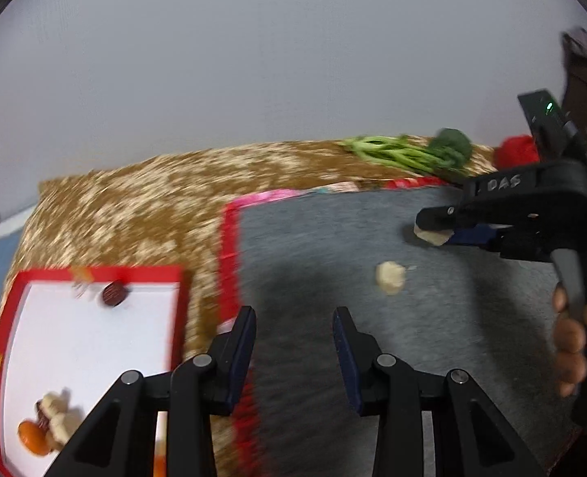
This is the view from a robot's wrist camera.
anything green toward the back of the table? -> Yes, a leafy green item
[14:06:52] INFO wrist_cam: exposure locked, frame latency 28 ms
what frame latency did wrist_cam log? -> 28 ms
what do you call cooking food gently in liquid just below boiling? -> Simmering
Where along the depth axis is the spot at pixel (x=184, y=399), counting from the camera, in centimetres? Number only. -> 5.8
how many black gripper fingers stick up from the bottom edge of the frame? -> Two
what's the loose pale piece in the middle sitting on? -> A gray cloth
